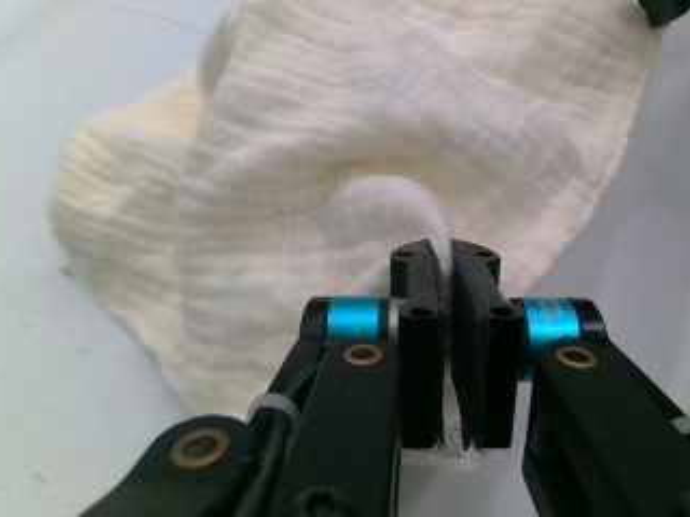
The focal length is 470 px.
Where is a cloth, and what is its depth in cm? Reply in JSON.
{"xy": [376, 123], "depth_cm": 14.9}
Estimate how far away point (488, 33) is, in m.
0.179
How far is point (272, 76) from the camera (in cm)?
16.5
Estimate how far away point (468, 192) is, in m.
0.156
